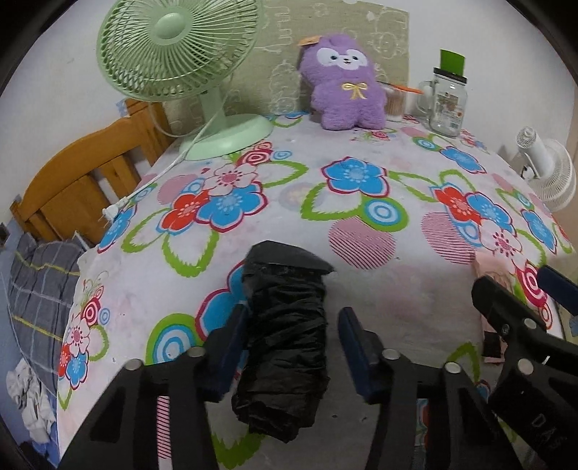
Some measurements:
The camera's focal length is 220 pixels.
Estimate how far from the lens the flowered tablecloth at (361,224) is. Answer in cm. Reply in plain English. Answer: The flowered tablecloth at (361,224) has a depth from the camera of 17.9 centimetres.
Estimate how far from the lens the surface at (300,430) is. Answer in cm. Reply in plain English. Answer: The surface at (300,430) has a depth from the camera of 9.1 centimetres.
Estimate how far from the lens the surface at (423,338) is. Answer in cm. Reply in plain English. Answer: The surface at (423,338) has a depth from the camera of 11.4 centimetres.
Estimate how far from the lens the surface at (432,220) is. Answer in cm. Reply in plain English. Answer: The surface at (432,220) has a depth from the camera of 17.5 centimetres.
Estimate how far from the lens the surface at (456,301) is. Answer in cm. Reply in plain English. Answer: The surface at (456,301) has a depth from the camera of 12.5 centimetres.
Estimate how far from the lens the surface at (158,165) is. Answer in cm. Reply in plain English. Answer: The surface at (158,165) has a depth from the camera of 31.8 centimetres.
